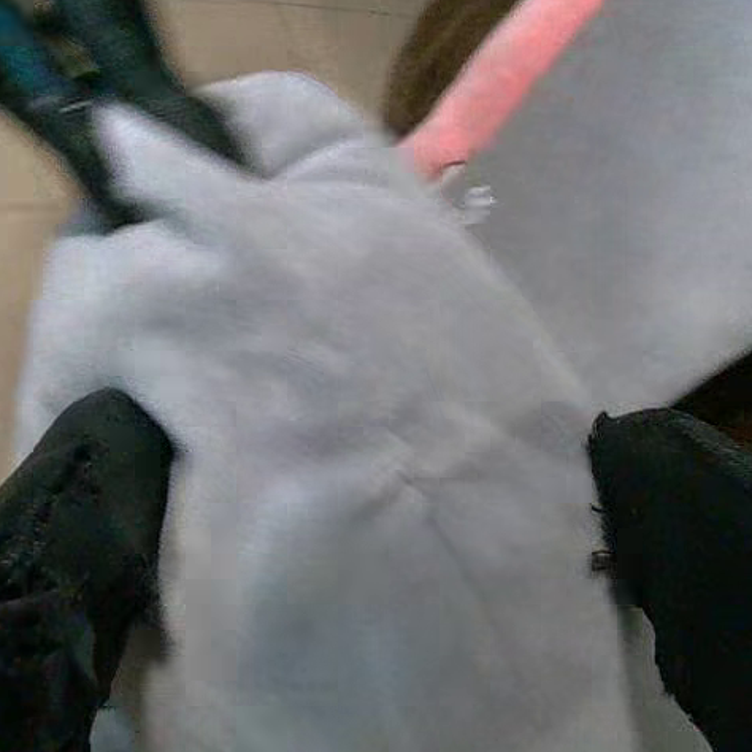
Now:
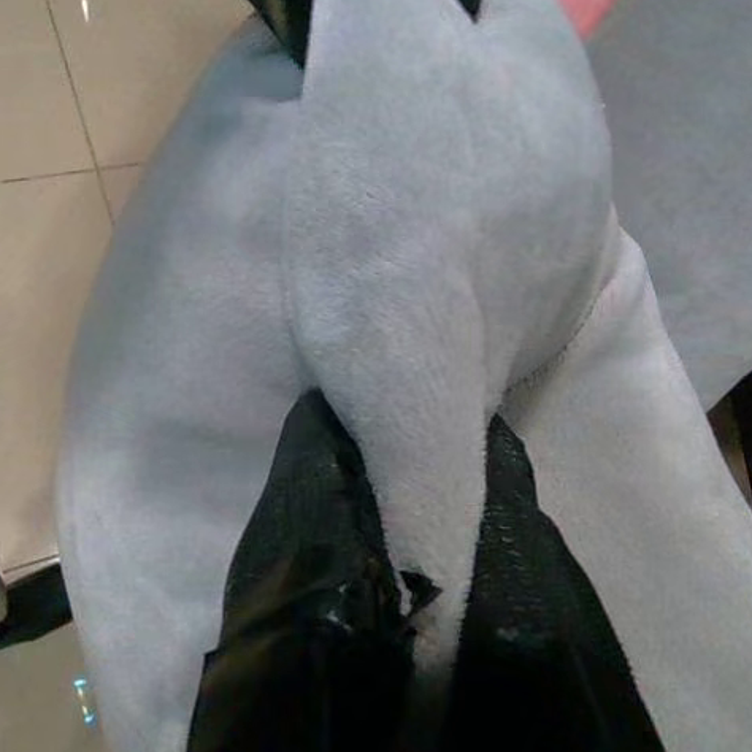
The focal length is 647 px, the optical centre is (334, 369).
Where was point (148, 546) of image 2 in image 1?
hidden
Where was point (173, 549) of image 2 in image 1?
hidden
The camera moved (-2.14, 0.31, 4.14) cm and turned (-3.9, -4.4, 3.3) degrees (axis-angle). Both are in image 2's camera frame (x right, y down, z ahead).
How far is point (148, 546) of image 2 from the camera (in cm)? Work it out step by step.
Match in image 1: hidden, so can't triangulate
Depth ≈ 10.6 cm
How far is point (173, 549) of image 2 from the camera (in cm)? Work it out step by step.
Match in image 1: hidden, so can't triangulate
Depth ≈ 10.4 cm
